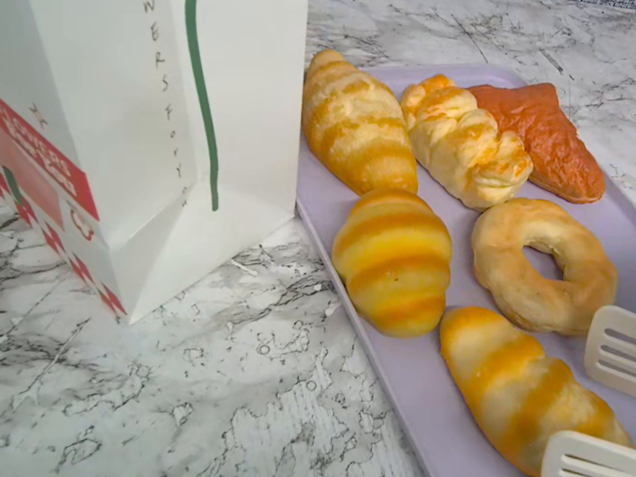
Euclidean distance the spot at pixel (541, 232) to the spot at pixel (156, 417) (inches):
9.8
long croissant pixel:
(357, 125)
round striped bun (x, y):
(390, 260)
the dark orange-brown triangular pastry camera depth (inches):
13.8
more distant: the spot at pixel (331, 187) or the spot at pixel (604, 112):
spot at pixel (604, 112)
pixel of the pale twisted roll:
(465, 140)
